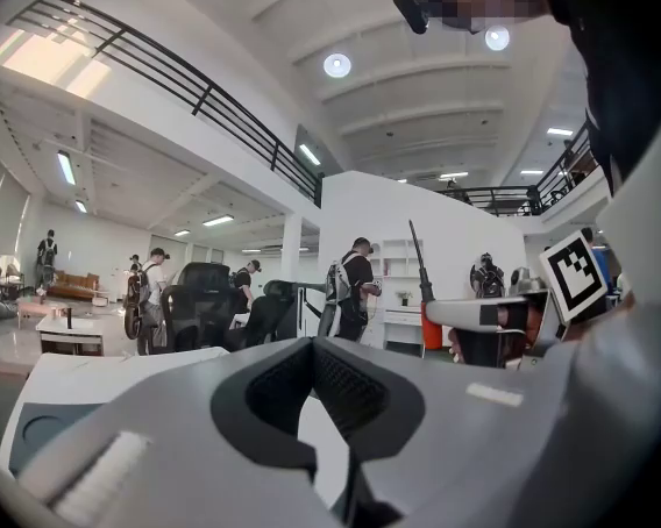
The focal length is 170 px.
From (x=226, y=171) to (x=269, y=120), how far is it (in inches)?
76.84

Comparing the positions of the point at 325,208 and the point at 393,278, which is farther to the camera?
the point at 325,208

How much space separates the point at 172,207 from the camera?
276.6 centimetres

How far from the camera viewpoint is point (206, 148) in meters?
1.492

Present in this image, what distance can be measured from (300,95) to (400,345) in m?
5.991

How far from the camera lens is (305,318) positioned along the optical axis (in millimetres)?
2335

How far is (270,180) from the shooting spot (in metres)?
2.506

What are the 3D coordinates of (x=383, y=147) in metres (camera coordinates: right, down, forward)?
(2.023, -4.230, 5.575)

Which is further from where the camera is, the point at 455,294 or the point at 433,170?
the point at 433,170

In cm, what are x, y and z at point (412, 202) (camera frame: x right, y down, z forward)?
(159.3, -114.9, 313.3)

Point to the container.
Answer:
(43, 430)

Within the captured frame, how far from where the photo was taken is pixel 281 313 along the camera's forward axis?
1566mm

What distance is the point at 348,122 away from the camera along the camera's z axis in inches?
189.81

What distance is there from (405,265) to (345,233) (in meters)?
1.359

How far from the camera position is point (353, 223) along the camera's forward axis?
3561mm

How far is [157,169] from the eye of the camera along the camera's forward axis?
1.752m

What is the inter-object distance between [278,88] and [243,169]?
2546 millimetres

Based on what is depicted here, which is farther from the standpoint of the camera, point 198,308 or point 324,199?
point 324,199
